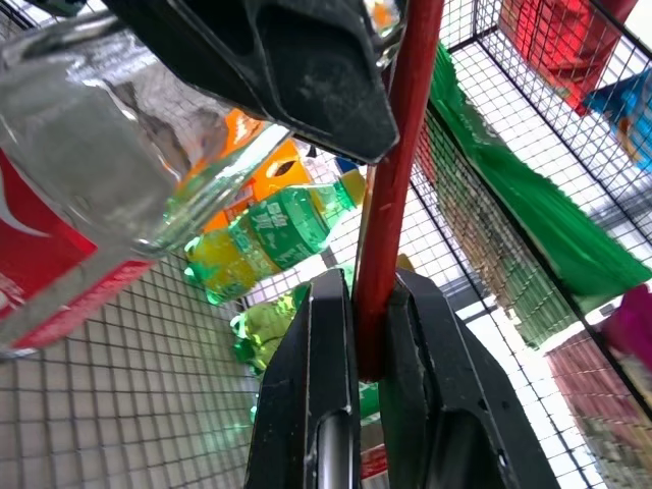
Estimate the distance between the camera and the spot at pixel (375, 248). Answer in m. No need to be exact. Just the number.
0.08

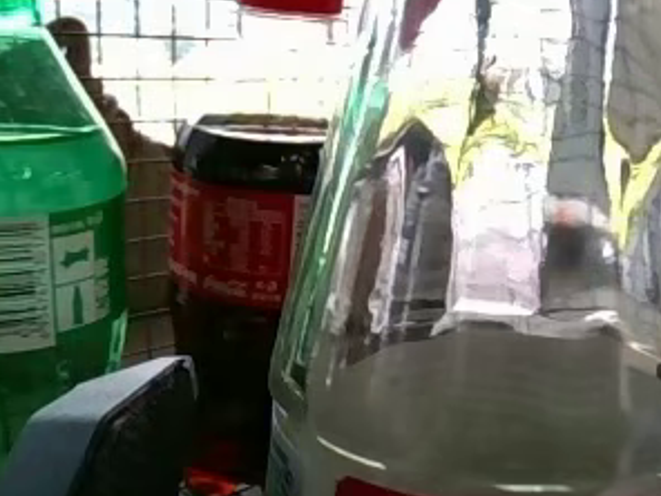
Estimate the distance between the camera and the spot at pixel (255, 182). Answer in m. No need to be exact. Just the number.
0.23

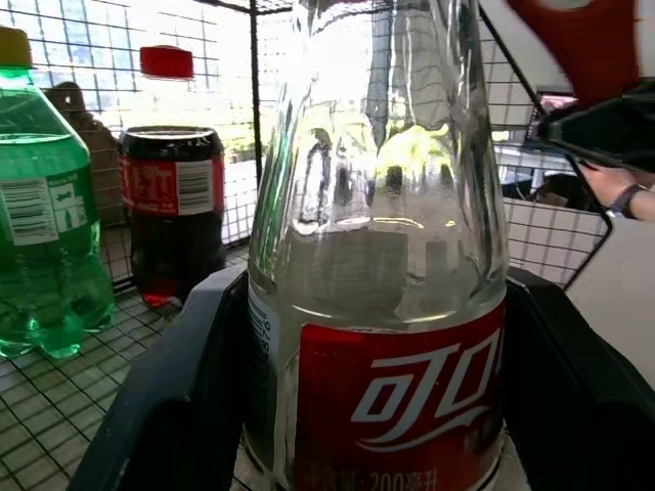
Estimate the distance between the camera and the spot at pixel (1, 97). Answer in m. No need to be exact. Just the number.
0.18

